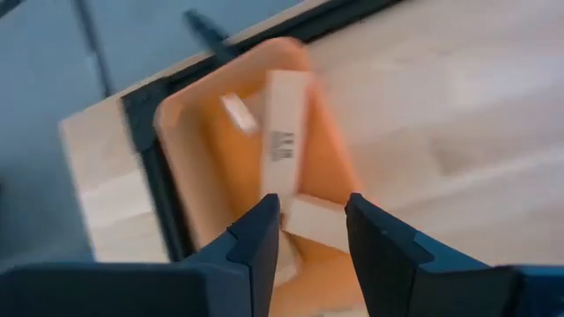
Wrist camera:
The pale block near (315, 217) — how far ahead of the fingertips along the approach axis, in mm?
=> 90 mm
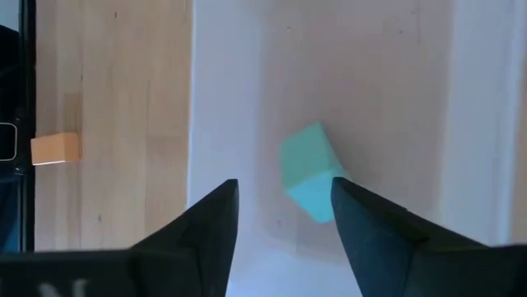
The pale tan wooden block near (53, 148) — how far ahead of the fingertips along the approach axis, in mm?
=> 171 mm
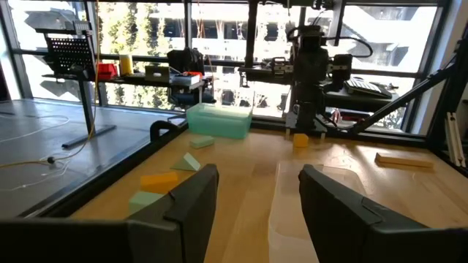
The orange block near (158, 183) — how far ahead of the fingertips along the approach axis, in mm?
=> 258 mm
